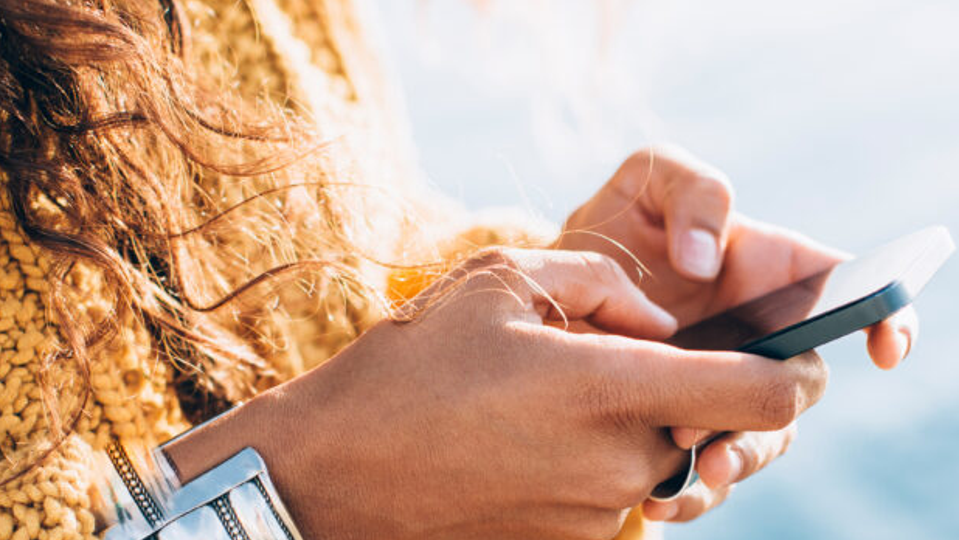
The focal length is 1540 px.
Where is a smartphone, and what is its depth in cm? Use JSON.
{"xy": [817, 311], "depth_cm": 39.8}
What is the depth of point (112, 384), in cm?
38.6
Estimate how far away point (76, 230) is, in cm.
36.7
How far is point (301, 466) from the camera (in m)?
0.361
